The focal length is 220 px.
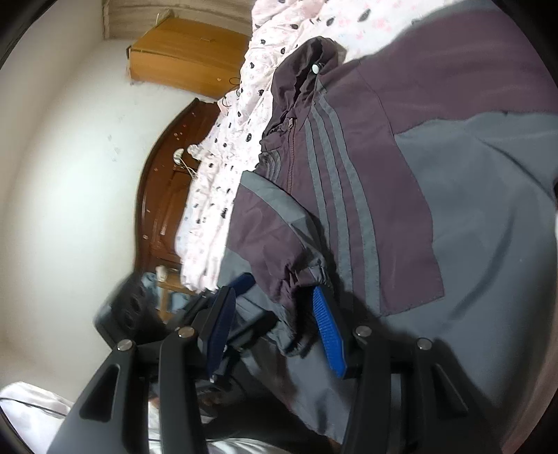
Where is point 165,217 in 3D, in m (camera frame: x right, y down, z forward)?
(-0.846, -0.140, 1.520)

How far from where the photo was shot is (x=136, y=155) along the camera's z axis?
1472 mm

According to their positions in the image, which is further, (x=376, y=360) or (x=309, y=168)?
(x=309, y=168)

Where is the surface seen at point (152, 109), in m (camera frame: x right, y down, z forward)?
(-1.132, -1.160, 1.515)

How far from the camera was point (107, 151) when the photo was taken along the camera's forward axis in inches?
53.54

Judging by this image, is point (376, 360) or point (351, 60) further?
point (351, 60)

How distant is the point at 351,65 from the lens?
0.478 ft

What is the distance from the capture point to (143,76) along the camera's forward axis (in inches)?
53.74

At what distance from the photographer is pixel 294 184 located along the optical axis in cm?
21.7

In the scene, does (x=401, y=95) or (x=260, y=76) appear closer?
(x=401, y=95)

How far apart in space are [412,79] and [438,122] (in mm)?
43

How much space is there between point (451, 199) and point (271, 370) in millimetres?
203

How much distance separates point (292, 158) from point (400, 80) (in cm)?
15.3

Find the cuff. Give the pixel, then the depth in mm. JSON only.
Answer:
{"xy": [300, 279], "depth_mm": 135}

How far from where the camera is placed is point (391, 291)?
0.325 feet

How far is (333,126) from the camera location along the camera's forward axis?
0.169m

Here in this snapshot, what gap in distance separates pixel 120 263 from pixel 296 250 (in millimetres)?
1791

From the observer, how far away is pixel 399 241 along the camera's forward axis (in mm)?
100
